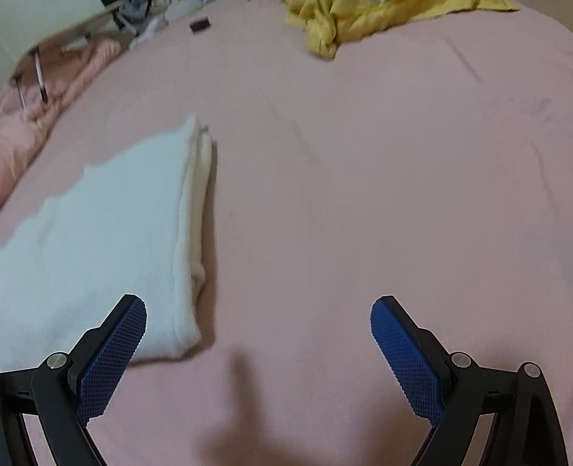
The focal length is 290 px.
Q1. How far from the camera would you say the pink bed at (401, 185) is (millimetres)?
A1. ~192 millimetres

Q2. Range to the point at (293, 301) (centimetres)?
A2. ~17.1 centimetres

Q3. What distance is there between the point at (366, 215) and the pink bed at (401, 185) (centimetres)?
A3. ~3.5 centimetres

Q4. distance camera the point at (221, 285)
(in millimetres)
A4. ~193 millimetres

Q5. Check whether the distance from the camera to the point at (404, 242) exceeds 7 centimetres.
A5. yes

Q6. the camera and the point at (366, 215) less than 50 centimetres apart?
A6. yes

